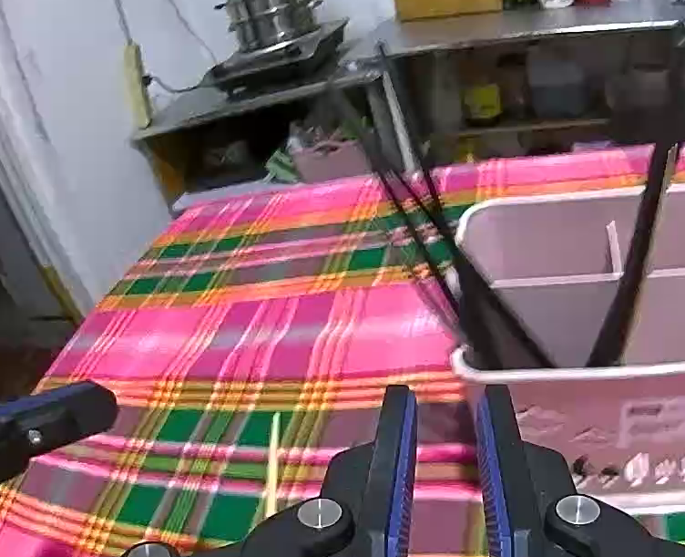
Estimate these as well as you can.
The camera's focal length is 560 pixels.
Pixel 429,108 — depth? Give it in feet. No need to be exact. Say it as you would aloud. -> five feet
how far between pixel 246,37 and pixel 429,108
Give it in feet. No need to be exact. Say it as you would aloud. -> two feet
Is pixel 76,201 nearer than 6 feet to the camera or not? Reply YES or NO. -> YES
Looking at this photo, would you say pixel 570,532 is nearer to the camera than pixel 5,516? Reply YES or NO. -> YES
